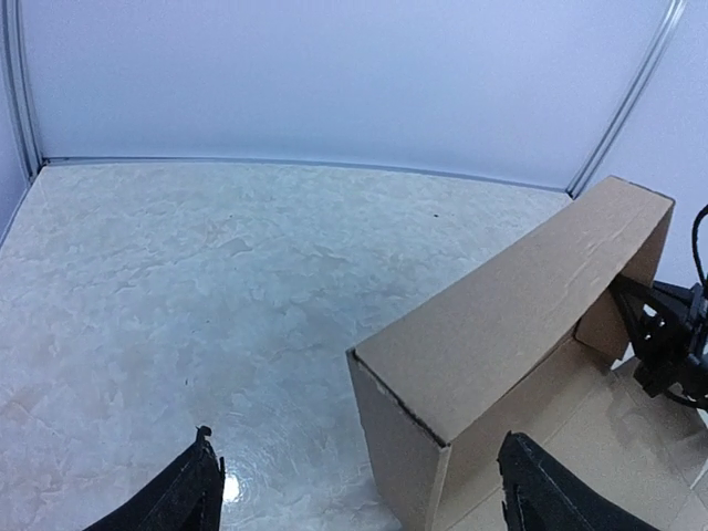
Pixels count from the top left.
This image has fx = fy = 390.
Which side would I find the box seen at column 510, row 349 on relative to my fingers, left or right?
Easy: right.
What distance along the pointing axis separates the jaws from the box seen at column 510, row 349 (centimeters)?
Approx. 6.0 cm.
